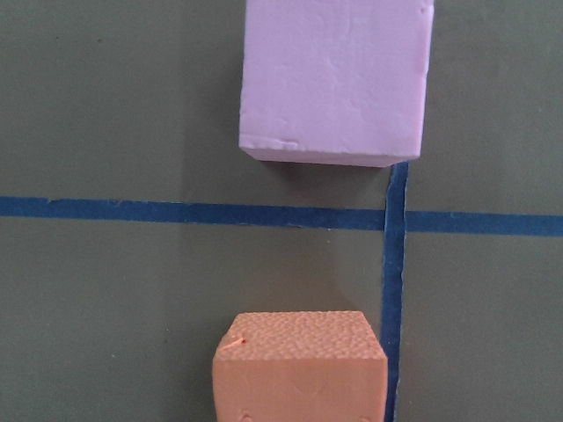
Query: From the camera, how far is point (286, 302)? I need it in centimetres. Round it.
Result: approximately 20 cm
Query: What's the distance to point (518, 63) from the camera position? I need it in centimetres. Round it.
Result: approximately 19 cm
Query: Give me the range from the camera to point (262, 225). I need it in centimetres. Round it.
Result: approximately 20 cm
